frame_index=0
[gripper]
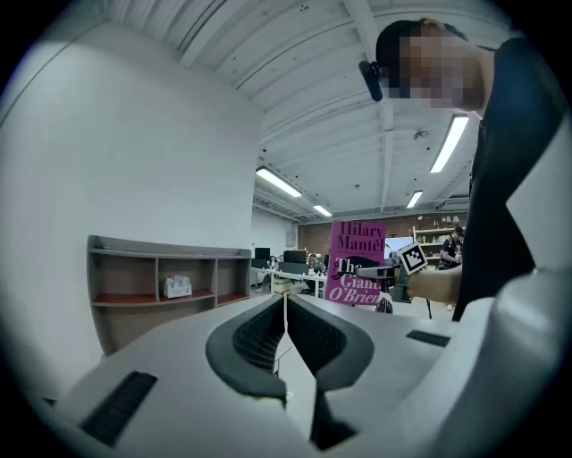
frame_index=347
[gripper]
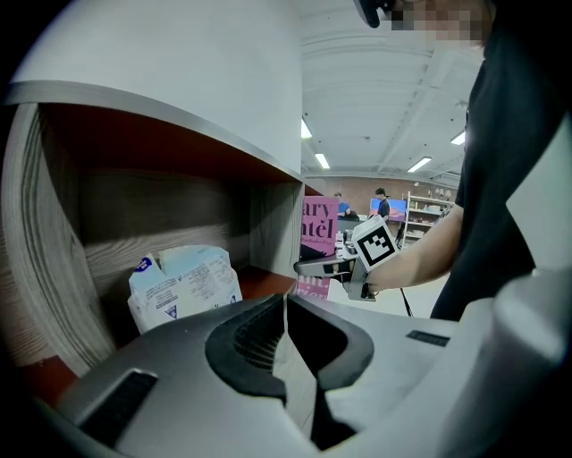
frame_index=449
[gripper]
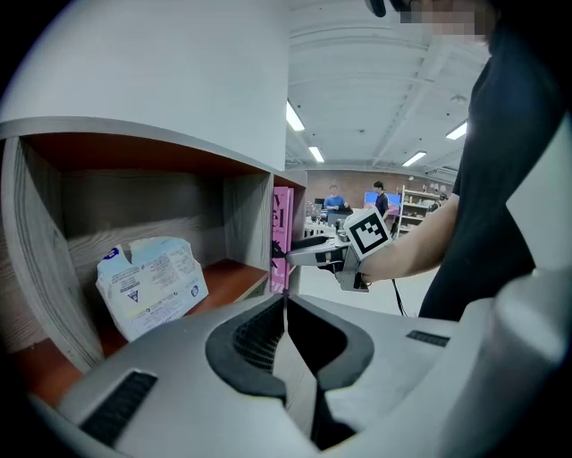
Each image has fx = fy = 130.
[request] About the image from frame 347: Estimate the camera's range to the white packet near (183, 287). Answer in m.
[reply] Roughly 0.12 m
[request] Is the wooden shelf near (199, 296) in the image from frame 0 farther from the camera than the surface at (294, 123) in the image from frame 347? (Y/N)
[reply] Y
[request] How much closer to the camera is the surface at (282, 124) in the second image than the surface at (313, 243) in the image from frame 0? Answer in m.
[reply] 4.57 m
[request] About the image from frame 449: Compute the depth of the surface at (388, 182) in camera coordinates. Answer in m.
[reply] Roughly 3.83 m
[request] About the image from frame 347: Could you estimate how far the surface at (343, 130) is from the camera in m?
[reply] Roughly 2.36 m
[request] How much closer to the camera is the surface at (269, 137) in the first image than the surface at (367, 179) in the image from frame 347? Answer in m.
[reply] 2.25 m
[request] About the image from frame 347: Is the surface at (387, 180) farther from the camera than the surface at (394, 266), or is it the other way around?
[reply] The surface at (387, 180)
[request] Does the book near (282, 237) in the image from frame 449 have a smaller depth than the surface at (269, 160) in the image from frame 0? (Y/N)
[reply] Y
